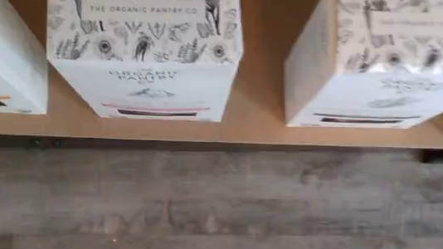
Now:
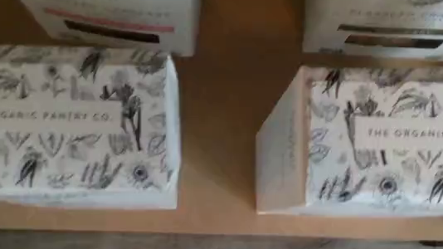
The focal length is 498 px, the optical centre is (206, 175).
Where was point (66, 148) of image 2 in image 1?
[167, 33]
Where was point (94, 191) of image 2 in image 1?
[187, 64]
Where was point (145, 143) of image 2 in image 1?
[222, 29]
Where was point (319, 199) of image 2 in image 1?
[346, 70]
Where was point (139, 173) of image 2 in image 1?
[218, 51]
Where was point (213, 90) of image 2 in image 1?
[251, 25]
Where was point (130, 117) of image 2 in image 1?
[211, 11]
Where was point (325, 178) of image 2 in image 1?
[350, 54]
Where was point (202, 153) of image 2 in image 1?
[241, 77]
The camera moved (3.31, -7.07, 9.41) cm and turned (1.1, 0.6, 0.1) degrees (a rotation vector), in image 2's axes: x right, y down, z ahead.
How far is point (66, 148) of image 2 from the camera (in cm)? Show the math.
Match in image 1: (167, 33)
Lens distortion: small
Without the rotation = (167, 33) rotated by (-1.1, -0.6, -0.1) degrees = (162, 43)
Shift in y = 43 − 148 = -105 px
Pixels from centre = 43 − 175 = -132 px
Depth = (focal length × move down − pixels from centre × move ahead) / shift = (498 × (-7.07) − (-132) × 9.41) / (-105) = (-3520.86 − (-1242.12)) / (-105) = -2278.74 / (-105) = 21.7 cm
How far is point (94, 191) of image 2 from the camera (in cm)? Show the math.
Match in image 1: (187, 64)
Lens distortion: small
Without the rotation = (187, 64) rotated by (-1.1, -0.6, -0.1) degrees = (182, 74)
Shift in y = 74 − 191 = -117 px
Pixels from centre = 74 − 175 = -101 px
Depth = (focal length × move down − pixels from centre × move ahead) / shift = (498 × (-7.07) − (-101) × 9.41) / (-117) = (-3520.86 − (-950.41)) / (-117) = -2570.45 / (-117) = 22.0 cm
